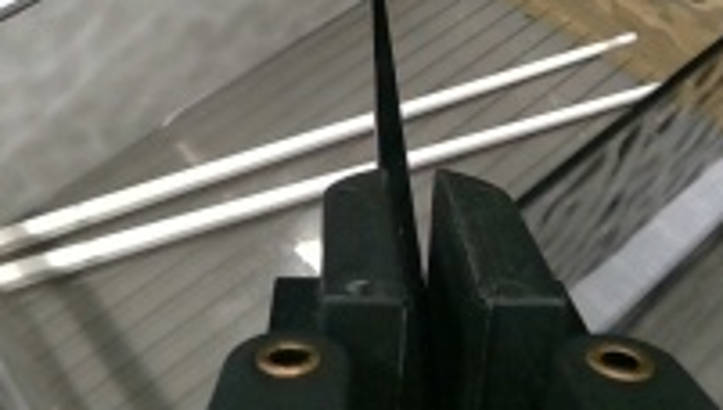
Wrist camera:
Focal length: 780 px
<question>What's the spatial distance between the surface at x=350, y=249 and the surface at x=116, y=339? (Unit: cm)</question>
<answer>about 17.8 centimetres</answer>
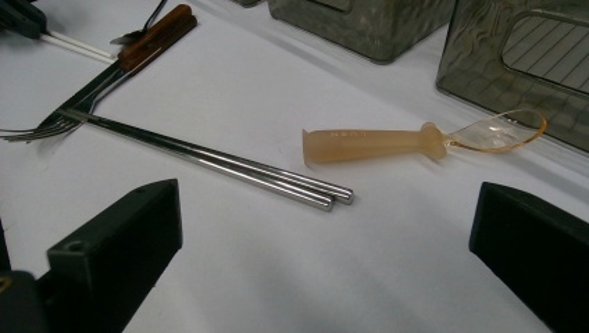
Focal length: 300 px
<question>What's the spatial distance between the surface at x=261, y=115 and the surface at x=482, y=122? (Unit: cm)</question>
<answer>about 14.1 centimetres</answer>
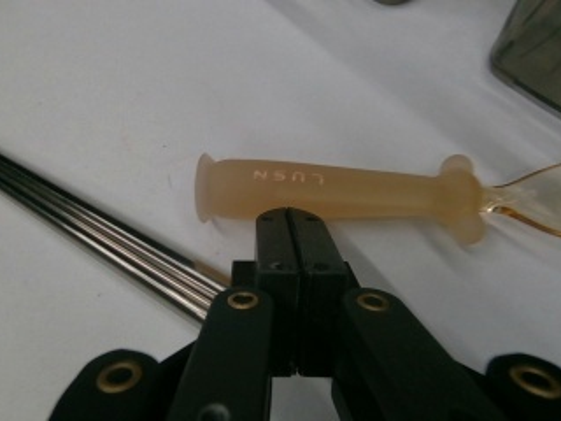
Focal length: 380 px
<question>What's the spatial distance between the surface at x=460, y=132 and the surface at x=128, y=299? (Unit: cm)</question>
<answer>about 11.7 centimetres</answer>
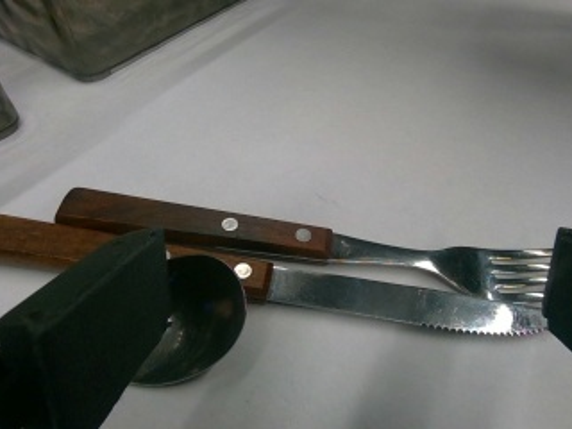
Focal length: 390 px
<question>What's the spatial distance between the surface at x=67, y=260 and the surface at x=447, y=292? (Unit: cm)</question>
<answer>about 13.1 centimetres</answer>
